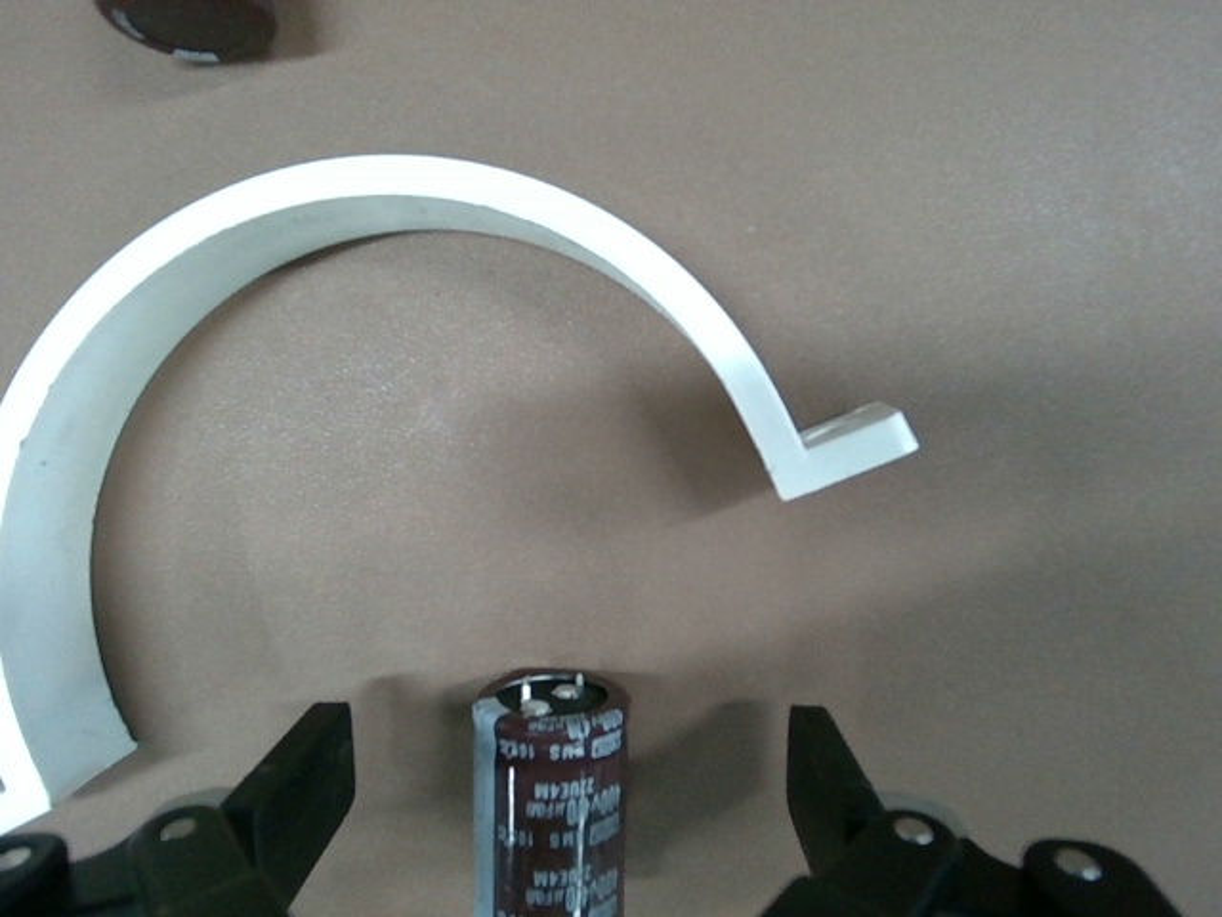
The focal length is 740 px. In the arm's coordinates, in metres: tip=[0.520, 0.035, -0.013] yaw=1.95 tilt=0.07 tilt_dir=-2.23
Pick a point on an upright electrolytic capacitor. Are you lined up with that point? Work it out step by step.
Upright electrolytic capacitor: at (554, 795)
Going straight down, the gripper lands at: (570, 746)
Error right in the image ≈ 0.001 m
Error up in the image ≈ 0.005 m (measured parallel to the ground, though from here the point appears below the landing spot)
Image right, in the arm's axes = (cos(yaw), sin(yaw)) = (cos(1.95), sin(1.95)) = (-0.370, 0.929)
Image up, in the arm's axes = (-sin(yaw), cos(yaw)) = (-0.929, -0.370)
Move = error right × image right + error up × image up = 0.001 × (-0.370, 0.929) + 0.005 × (-0.929, -0.370) = (-0.005, -0.001) m
New position = tip + move = (0.520, 0.035) + (-0.005, -0.001) = (0.515, 0.034) m
Length of the move = √((-0.005)² + (-0.001)²) = 0.005 m
Lined up (within 0.02 m)? 0.005 < 0.02, so yes
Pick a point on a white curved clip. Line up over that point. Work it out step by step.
White curved clip: at (382, 211)
Going straight down, the gripper lands at: (570, 746)
Error right in the image ≈ -0.030 m
Error up in the image ≈ 0.111 m
Image right, in the arm's axes = (cos(yaw), sin(yaw)) = (cos(1.95), sin(1.95)) = (-0.370, 0.929)
Image up, in the arm's axes = (-sin(yaw), cos(yaw)) = (-0.929, -0.370)
Move = error right × image right + error up × image up = -0.030 × (-0.370, 0.929) + 0.111 × (-0.929, -0.370) = (-0.092, -0.069) m
New position = tip + move = (0.520, 0.035) + (-0.092, -0.069) = (0.428, -0.034) m
Length of the move = √((-0.092)² + (-0.069)²) = 0.115 m
Lined up before the move (within 0.02 m)? 0.115 ≥ 0.02, so no
